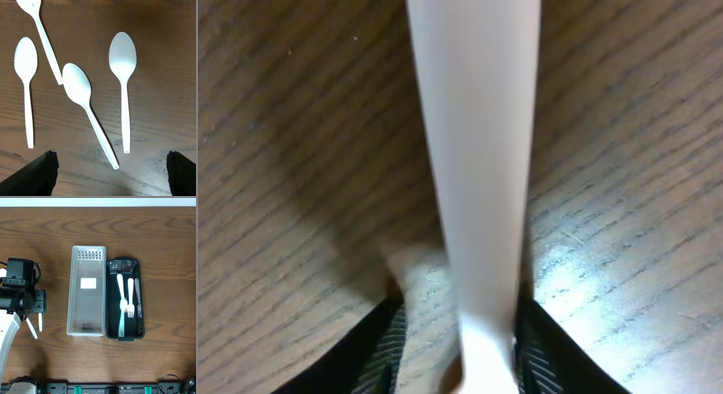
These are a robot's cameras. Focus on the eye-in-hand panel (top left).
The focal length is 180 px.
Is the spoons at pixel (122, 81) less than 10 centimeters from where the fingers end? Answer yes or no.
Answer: no
